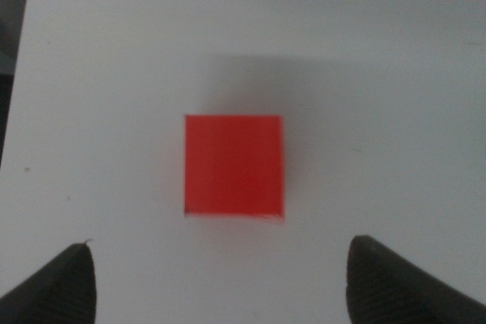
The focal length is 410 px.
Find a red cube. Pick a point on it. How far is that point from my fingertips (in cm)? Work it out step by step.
Where the fingertips would meet: pixel (224, 266), depth ≈ 11.9 cm
Red cube: pixel (234, 161), depth ≈ 20.6 cm
Forward = object depth - fingertip depth = 20.6 - 11.9 = 8.7 cm
Right of the fingertips ≈ 0.8 cm
Down from the fingertips ≈ -3.1 cm
Straight-line distance = sqrt(forward^2 + right^2 + down^2) = sqrt(8.7^2 + 0.8^2 + (-3.1)^2) = 9.3 cm
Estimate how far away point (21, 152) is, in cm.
26.7
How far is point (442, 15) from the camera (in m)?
0.263
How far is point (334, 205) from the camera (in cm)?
25.4
